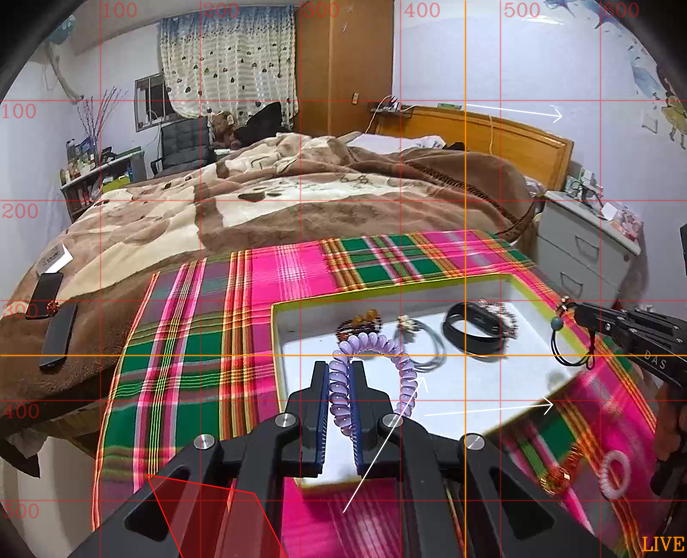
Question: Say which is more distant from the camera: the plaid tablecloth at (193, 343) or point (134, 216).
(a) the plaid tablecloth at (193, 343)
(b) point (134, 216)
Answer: (b) point (134, 216)

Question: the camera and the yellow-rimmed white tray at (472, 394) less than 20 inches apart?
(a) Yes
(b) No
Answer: (a) Yes

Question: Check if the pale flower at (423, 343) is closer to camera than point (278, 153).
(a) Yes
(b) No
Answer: (a) Yes

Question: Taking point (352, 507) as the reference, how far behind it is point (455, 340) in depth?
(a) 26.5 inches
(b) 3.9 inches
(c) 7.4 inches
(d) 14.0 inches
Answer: (b) 3.9 inches

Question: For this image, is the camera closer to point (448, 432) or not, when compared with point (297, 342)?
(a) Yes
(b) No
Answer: (a) Yes

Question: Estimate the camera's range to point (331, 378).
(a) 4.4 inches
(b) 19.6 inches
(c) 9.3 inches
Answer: (a) 4.4 inches

